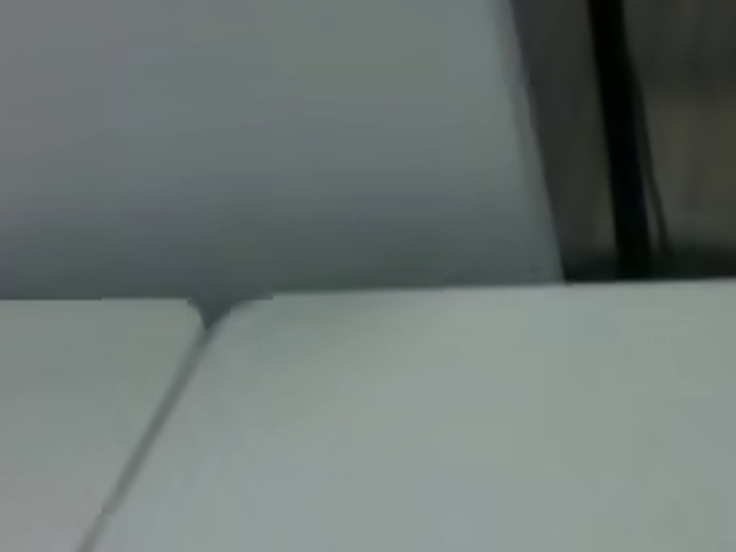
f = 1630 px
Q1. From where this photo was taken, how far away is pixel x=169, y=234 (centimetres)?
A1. Depth: 76.3cm.

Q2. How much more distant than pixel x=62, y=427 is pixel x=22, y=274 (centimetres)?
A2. Pixel x=22, y=274 is farther by 10.8cm.

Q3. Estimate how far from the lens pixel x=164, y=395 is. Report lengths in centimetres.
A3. Approximately 69.7cm.

